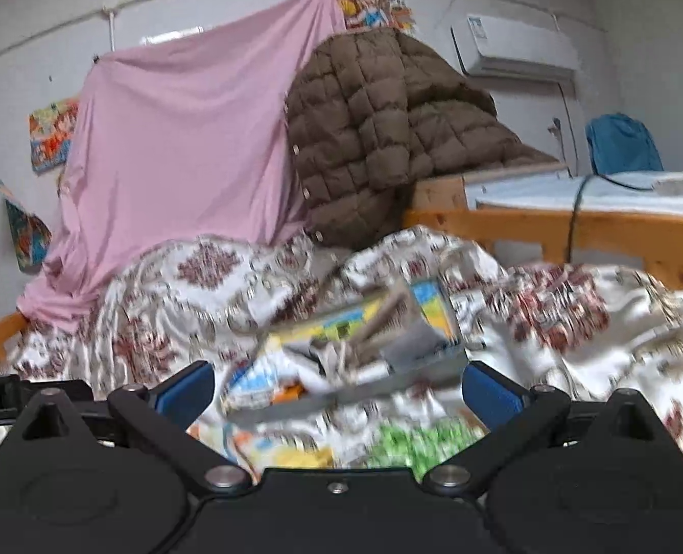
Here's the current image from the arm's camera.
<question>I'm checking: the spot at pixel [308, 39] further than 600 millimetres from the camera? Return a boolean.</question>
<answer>True</answer>
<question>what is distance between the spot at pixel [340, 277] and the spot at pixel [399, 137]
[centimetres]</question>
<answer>About 37 centimetres</answer>
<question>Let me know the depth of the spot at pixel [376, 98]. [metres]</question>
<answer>About 0.87 metres</answer>
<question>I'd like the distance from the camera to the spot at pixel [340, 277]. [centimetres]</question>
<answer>About 89 centimetres</answer>
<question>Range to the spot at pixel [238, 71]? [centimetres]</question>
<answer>About 129 centimetres</answer>
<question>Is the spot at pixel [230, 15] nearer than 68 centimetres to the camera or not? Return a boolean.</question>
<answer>False</answer>
